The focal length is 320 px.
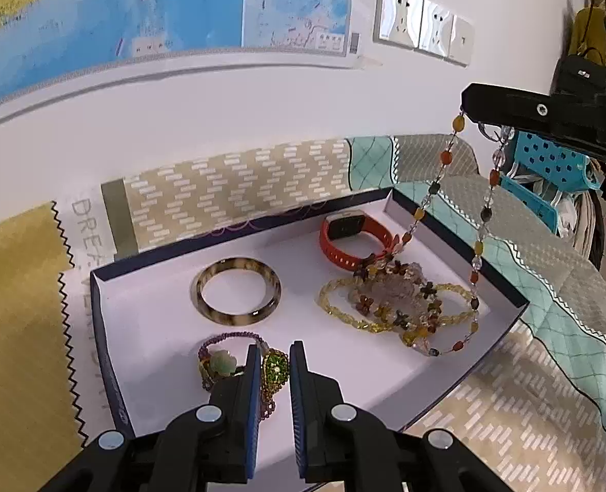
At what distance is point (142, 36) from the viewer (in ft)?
0.668

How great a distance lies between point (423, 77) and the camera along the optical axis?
41.8 centimetres

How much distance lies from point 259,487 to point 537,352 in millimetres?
251

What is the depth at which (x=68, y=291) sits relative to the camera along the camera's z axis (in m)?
0.197

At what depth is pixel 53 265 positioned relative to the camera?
23.2 cm

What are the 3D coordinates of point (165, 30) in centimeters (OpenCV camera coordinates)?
(-11.5, -19.7, 21.2)

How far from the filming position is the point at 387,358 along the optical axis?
0.198 meters

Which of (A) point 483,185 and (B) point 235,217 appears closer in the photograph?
(B) point 235,217

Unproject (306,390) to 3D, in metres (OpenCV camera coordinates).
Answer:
(0.002, 0.042, 0.085)

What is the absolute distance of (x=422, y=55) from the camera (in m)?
0.390

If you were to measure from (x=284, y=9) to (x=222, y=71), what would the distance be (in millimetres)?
96

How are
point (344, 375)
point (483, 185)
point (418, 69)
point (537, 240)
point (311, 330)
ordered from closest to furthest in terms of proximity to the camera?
point (344, 375) → point (311, 330) → point (537, 240) → point (418, 69) → point (483, 185)

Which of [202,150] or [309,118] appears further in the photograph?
[309,118]

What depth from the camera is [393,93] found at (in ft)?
1.337

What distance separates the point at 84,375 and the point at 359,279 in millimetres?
210

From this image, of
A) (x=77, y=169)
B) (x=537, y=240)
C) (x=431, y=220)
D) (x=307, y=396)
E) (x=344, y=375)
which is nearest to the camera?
(x=307, y=396)

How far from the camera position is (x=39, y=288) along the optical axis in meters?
0.198

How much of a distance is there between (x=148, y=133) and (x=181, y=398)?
0.238 m

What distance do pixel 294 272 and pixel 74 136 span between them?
235mm

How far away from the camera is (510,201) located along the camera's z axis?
1.356 ft

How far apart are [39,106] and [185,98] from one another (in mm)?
142

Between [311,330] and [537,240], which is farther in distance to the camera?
[537,240]

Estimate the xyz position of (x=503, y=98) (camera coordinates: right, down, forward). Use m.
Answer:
(0.094, -0.070, 0.113)
